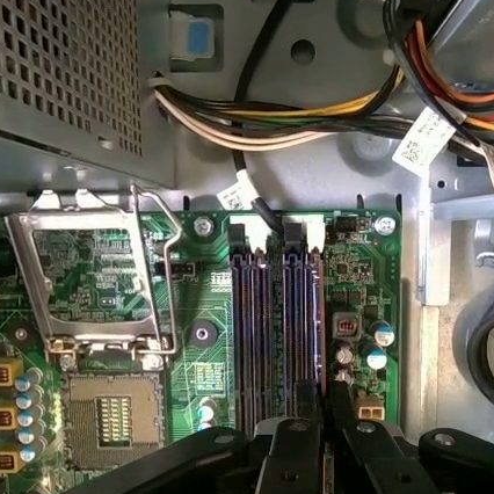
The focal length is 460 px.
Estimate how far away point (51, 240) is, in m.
0.18
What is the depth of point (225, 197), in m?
0.19
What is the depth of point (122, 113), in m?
0.13
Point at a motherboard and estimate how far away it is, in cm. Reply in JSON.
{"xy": [365, 277], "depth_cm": 18.4}
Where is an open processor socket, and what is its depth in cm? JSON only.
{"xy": [110, 416], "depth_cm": 18.9}
